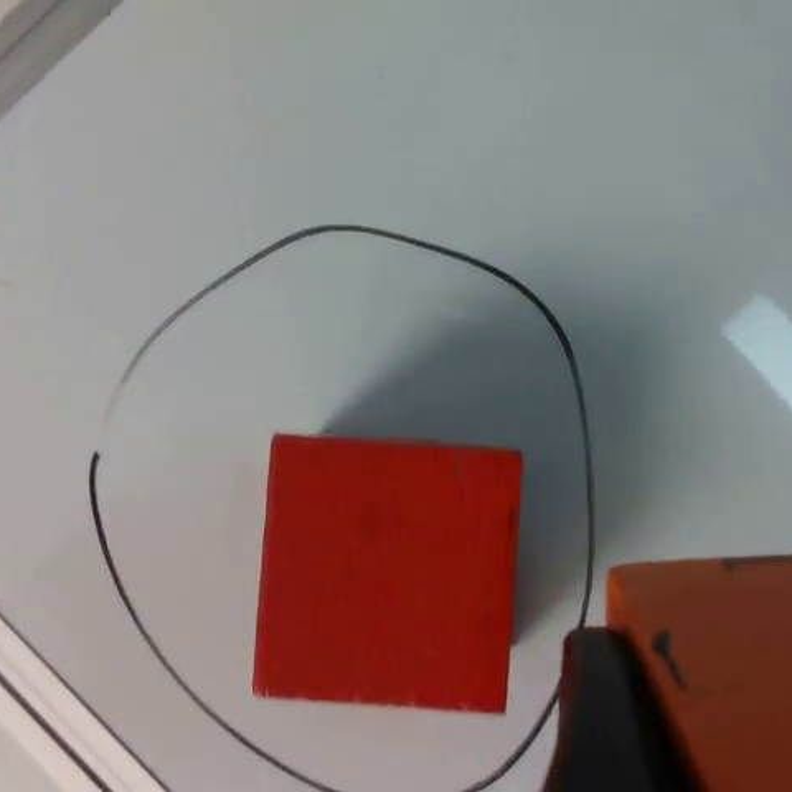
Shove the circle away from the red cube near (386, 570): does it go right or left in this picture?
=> Right
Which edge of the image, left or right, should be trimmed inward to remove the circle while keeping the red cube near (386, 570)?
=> Right
